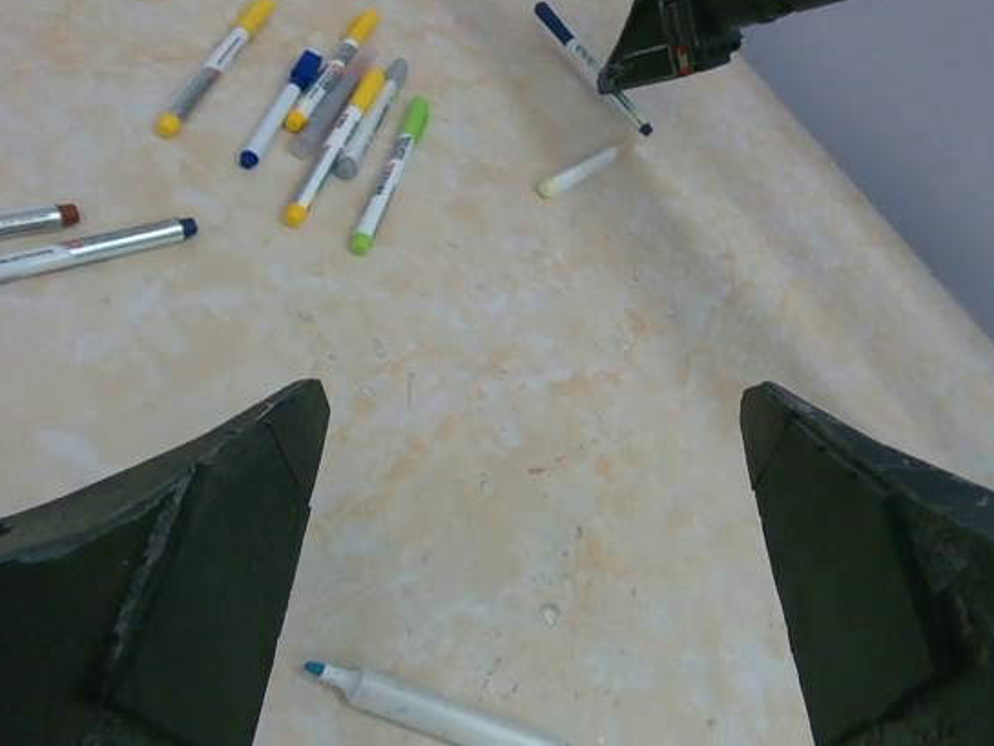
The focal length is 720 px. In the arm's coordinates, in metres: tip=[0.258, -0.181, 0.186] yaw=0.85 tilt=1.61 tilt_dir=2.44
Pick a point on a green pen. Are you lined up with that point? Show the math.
Green pen: at (418, 115)
Going straight down, the gripper lands at: (337, 642)
Error right in the image: about -0.014 m, after correcting for the viewing angle (in raw pixels, the point is right of the landing spot)
Error up in the image: about 0.308 m
Image right, in the arm's axes = (cos(yaw), sin(yaw)) = (cos(0.85), sin(0.85)) = (0.660, 0.751)
Image up, in the arm's axes = (-sin(yaw), cos(yaw)) = (-0.751, 0.660)
Move = error right * image right + error up * image up = -0.014 * (0.660, 0.751) + 0.308 * (-0.751, 0.660) = (-0.241, 0.193) m
Target = tip + move = (0.258, -0.181) + (-0.241, 0.193) = (0.017, 0.012) m
Length of the move = sqrt((-0.241)^2 + 0.193^2) = 0.309 m
Lined up (within 0.02 m)? 0.309 >= 0.02, so no
